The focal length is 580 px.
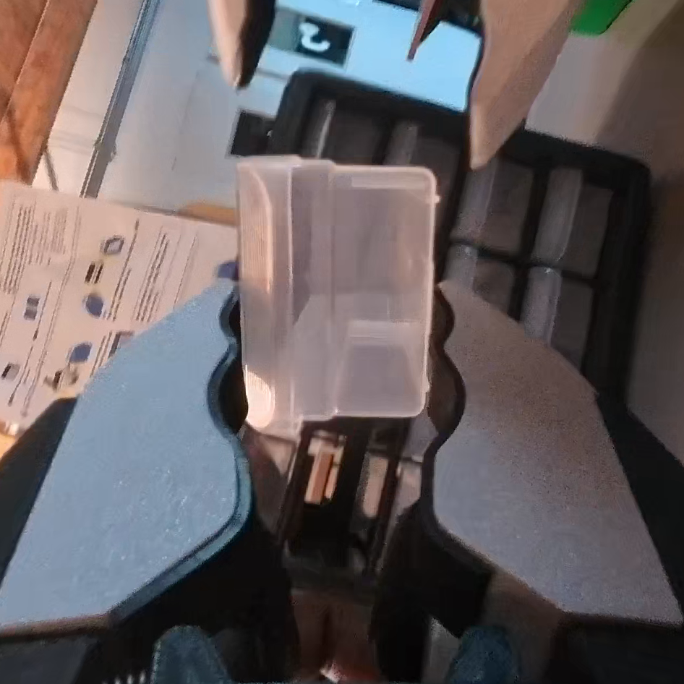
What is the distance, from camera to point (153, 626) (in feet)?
0.212

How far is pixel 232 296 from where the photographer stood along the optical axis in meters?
0.119

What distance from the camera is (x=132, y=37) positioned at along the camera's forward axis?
477.0 centimetres

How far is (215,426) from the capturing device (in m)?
0.086

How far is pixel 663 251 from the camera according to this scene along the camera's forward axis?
306 millimetres

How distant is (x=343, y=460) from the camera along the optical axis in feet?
0.971

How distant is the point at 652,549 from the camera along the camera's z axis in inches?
2.73
